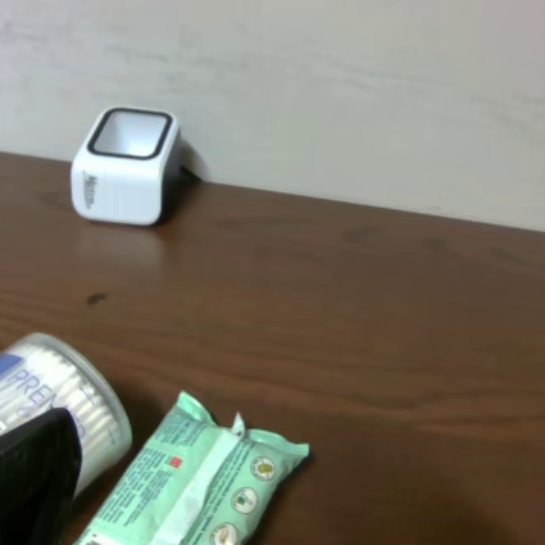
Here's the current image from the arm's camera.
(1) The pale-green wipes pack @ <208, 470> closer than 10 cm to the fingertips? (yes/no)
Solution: No.
